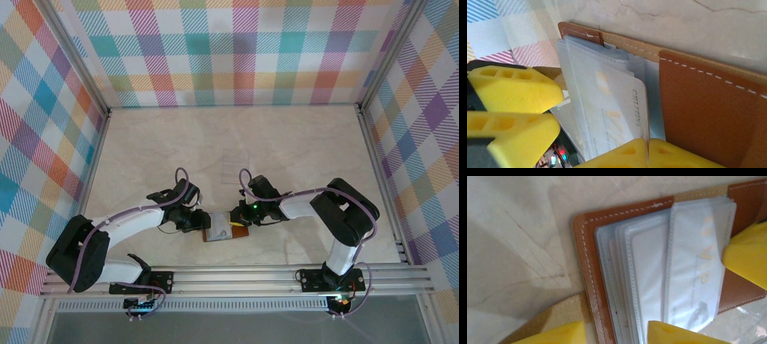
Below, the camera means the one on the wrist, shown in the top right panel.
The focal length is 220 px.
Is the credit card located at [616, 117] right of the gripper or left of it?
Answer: left
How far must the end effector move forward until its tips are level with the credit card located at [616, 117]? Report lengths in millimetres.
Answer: roughly 17 mm
